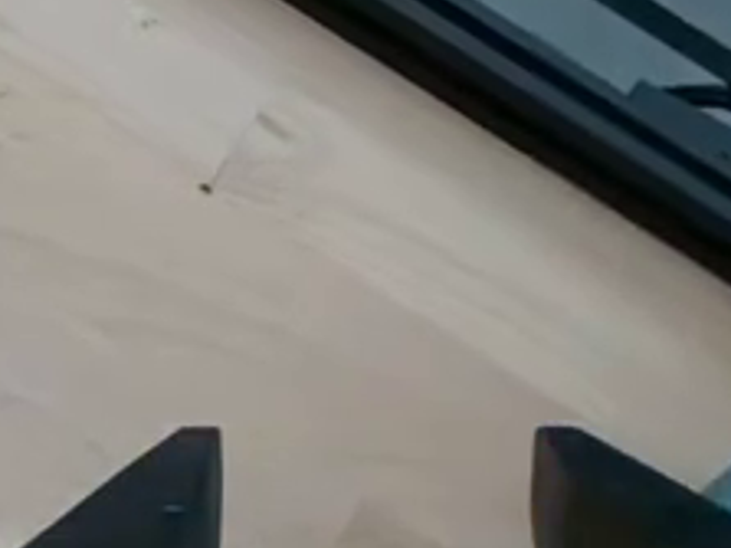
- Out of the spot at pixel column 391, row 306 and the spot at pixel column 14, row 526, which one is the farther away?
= spot at pixel column 391, row 306
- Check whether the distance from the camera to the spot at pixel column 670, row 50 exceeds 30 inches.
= Yes.
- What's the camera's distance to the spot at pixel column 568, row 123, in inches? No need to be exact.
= 11
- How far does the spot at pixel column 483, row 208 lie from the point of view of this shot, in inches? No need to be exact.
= 11
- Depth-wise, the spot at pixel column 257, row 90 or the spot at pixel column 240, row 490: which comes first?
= spot at pixel column 240, row 490
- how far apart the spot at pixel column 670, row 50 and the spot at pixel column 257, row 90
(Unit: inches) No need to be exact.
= 58
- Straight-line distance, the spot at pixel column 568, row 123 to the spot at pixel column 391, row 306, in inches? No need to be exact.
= 3
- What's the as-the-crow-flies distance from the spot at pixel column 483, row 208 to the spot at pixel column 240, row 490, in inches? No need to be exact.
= 4
